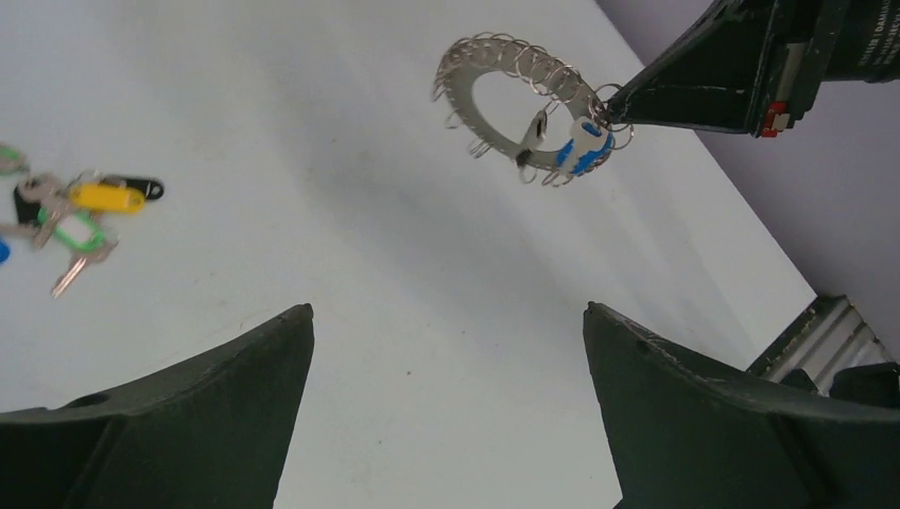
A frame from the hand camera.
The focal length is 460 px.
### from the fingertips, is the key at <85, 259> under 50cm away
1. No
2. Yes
2

